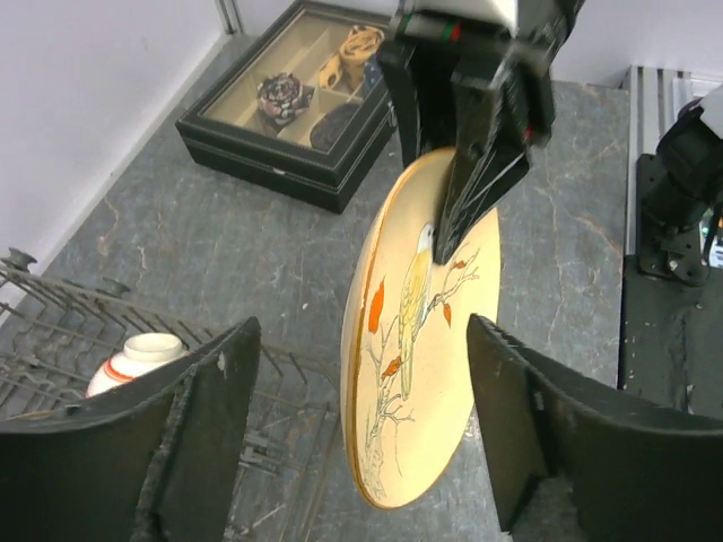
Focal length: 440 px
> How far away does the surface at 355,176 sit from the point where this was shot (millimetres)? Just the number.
588
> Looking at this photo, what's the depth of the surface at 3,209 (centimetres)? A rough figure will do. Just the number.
54
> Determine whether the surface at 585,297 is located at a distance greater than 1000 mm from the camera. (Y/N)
N.
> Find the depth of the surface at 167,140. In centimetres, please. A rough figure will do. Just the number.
69
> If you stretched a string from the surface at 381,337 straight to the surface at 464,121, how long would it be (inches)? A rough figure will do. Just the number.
4
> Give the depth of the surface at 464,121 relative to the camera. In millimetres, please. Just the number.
208
